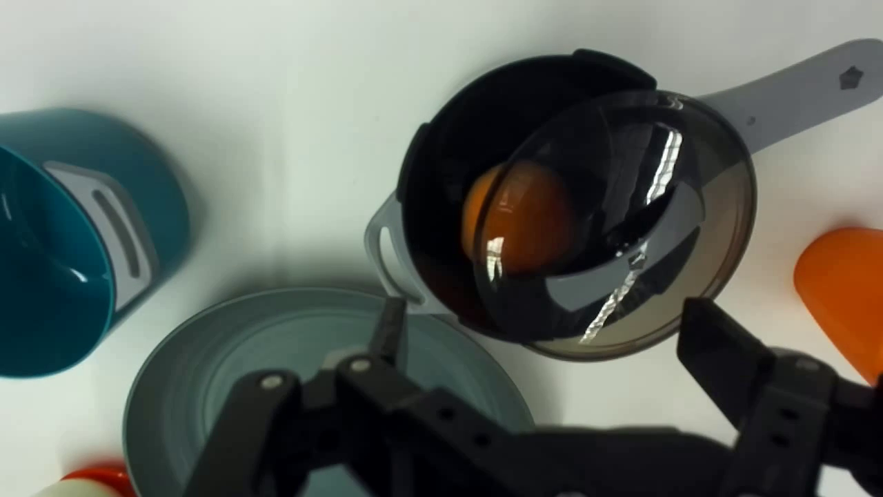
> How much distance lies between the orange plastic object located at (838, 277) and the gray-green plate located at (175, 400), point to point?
0.367 m
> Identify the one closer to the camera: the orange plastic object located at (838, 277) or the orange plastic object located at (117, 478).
the orange plastic object located at (838, 277)
